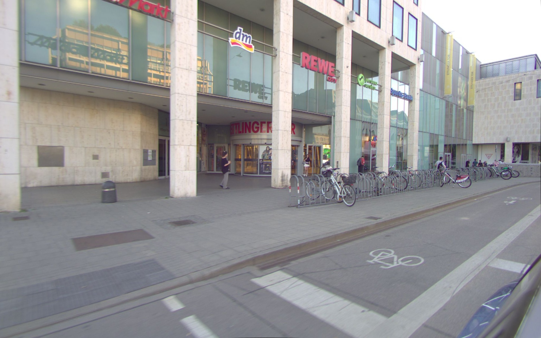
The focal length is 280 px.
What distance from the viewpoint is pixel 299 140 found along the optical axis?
2267cm

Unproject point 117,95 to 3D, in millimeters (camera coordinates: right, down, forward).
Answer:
(-7240, -3295, 13583)

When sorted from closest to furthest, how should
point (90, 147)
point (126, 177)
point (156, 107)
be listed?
point (90, 147) < point (126, 177) < point (156, 107)

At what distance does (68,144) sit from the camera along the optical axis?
1305 centimetres

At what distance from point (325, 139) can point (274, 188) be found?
36.5 feet

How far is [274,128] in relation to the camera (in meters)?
13.7

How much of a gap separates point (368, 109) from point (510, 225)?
63.2ft

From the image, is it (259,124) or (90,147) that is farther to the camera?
(259,124)

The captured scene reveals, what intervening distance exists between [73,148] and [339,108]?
14179 mm

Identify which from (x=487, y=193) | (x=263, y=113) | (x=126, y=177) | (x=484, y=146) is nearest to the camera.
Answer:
(x=487, y=193)

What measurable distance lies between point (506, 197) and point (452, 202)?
11.8 ft

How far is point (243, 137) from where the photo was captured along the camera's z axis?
70.0ft

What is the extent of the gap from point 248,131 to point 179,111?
36.0 ft

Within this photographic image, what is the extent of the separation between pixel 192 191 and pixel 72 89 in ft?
24.7

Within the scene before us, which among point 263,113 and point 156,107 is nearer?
point 156,107

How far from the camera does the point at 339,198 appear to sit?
367 inches

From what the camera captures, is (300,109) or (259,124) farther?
(259,124)

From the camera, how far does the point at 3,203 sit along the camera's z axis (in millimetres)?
7306

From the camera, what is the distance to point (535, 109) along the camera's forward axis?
39.5m

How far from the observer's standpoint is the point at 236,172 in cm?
2450

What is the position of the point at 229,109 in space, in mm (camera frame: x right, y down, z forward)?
(-2324, -3350, 17240)

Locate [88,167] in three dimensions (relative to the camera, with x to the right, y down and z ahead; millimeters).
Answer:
(-8706, 88, 13630)

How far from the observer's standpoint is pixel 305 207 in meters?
8.63
